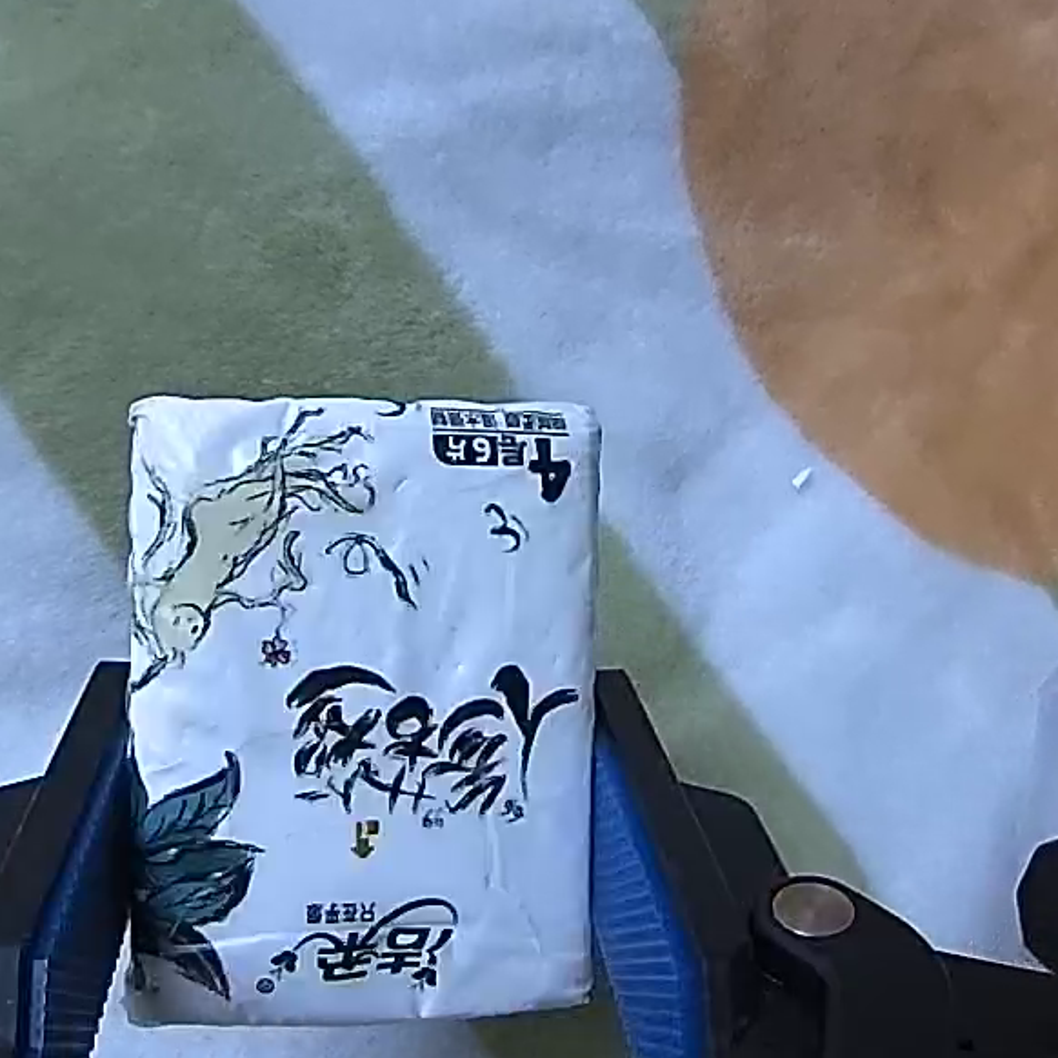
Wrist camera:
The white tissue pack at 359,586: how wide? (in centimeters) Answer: about 4.2 centimetres
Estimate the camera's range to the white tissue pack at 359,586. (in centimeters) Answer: about 10.0 centimetres
